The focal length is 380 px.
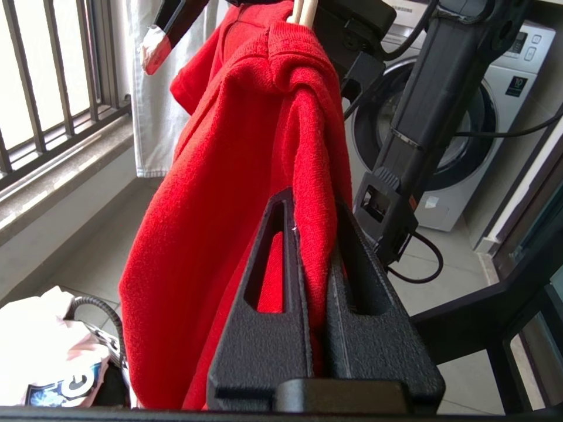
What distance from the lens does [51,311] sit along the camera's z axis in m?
0.62

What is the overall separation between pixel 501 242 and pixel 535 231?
7.14 inches

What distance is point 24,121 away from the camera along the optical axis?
1.04 m

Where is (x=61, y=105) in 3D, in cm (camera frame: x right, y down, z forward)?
(-66.4, -31.9, 113.2)

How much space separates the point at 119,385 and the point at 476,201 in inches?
61.76

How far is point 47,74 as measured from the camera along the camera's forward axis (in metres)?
1.07

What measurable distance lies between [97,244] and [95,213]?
10.7 cm

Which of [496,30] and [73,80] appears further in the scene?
[73,80]

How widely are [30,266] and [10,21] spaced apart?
2.062 feet

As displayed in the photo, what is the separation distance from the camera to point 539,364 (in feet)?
3.88

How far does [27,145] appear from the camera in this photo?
1072 mm

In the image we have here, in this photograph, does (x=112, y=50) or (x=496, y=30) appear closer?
(x=496, y=30)

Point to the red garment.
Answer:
(224, 194)

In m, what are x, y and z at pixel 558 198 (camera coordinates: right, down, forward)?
(0.945, -0.043, 1.319)

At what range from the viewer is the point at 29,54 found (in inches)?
38.99

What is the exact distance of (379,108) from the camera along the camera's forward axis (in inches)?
55.33

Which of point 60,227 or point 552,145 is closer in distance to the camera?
point 60,227

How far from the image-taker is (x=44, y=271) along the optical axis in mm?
1101
